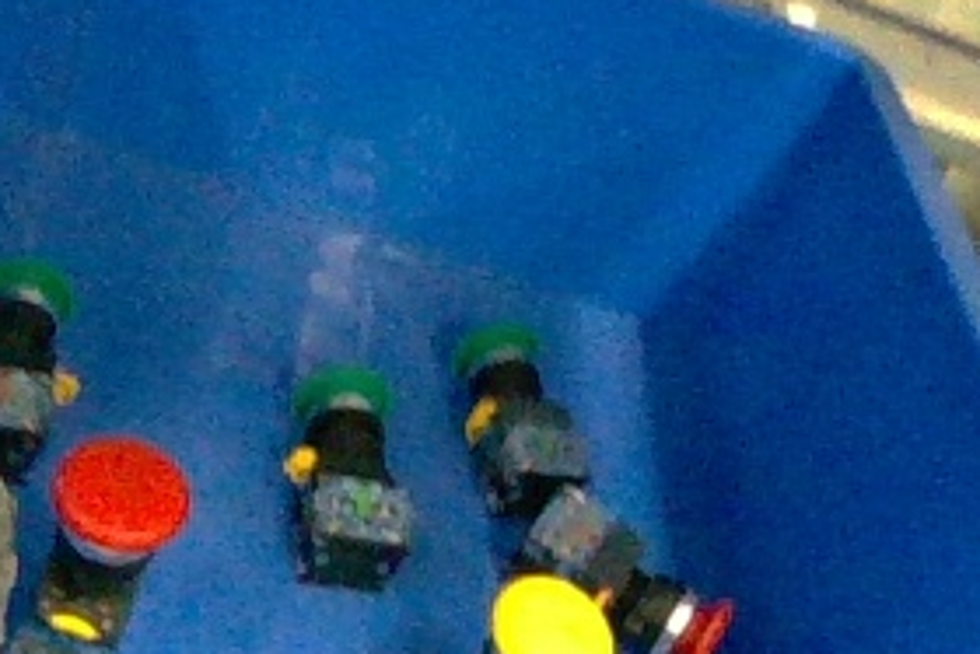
From the viewpoint of someone looking out from the camera, is the red button at (x=117, y=491) on their right or left?
Left

Of the yellow button at (x=554, y=638) and the red button at (x=117, y=491), how many sit further left in the photo than the red button at (x=117, y=491): none or one?
None

